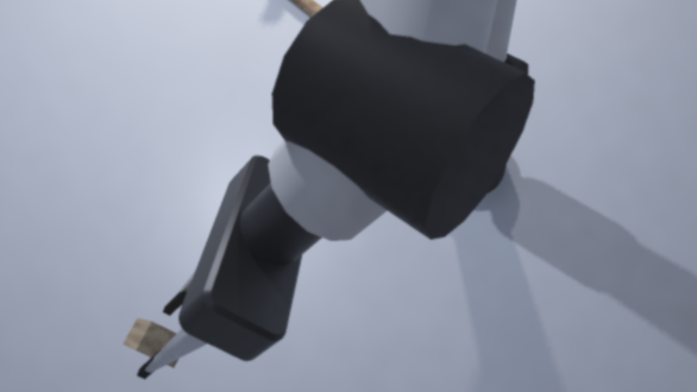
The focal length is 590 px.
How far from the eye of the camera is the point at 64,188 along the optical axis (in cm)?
89.0

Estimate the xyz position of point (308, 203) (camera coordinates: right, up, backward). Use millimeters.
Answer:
(-20, -4, -300)

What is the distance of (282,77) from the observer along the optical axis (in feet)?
0.908

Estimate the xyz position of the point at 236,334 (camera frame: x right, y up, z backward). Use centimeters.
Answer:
(-6.1, -7.5, -32.8)

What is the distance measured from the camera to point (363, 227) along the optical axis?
31.8cm

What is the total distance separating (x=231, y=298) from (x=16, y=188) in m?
0.730

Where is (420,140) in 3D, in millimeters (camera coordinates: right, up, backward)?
(29, 23, -242)

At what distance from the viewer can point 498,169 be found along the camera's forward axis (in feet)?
1.003

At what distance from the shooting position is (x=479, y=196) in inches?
12.00

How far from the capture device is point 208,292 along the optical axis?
12.50 inches

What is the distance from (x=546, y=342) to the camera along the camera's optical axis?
2.307 feet

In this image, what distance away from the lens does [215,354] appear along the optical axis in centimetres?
73.3

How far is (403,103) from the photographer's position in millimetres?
247
